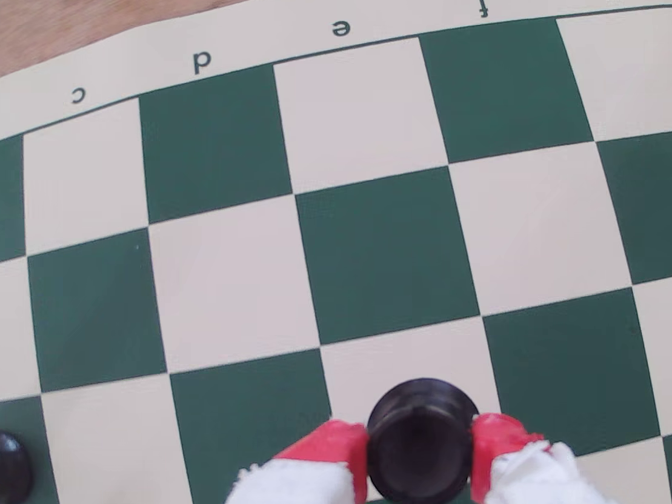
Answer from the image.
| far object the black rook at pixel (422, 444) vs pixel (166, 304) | pixel (166, 304) |
